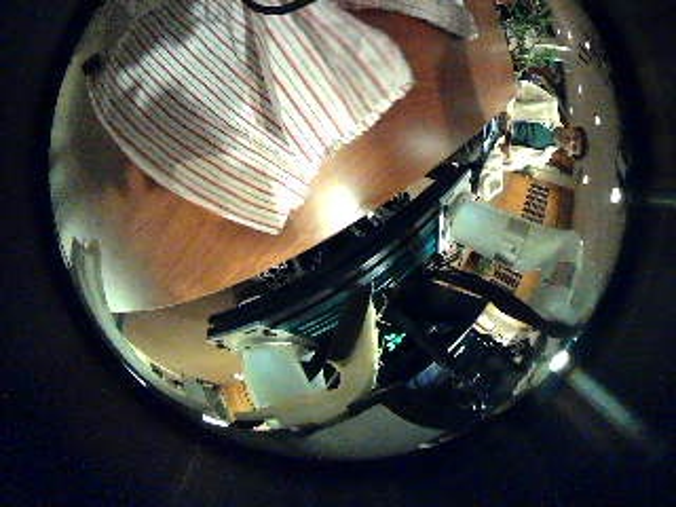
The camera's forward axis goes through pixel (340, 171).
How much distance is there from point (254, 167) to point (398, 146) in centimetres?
9.6

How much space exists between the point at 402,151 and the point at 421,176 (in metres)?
0.037

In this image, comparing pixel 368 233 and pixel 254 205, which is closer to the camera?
pixel 254 205

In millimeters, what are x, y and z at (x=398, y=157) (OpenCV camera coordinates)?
(44, -10, 116)

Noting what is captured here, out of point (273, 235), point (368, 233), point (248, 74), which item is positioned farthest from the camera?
point (368, 233)

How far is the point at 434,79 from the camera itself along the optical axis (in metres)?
0.118

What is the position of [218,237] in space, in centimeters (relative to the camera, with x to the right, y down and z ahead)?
(-7.0, 3.8, 7.3)

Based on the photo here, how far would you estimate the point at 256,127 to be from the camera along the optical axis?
0.072m

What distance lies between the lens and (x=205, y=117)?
59mm

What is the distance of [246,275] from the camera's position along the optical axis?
0.084 metres

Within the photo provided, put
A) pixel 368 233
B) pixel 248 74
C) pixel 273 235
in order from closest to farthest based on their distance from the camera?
1. pixel 248 74
2. pixel 273 235
3. pixel 368 233

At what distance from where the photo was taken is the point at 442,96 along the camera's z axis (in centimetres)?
12.8

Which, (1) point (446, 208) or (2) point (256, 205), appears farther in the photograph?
(1) point (446, 208)

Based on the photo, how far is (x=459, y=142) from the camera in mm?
156

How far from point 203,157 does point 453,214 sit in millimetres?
367

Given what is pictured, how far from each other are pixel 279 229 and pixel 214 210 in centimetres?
3.9

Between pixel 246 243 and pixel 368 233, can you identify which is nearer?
pixel 246 243

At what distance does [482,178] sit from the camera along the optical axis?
0.568 m

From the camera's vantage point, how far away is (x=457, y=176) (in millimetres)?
285

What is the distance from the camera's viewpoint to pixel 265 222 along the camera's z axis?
3.30 inches

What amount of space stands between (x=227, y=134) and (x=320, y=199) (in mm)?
63

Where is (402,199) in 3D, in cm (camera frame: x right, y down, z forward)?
(11.2, 5.1, 27.4)

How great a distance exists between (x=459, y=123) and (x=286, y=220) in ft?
0.640
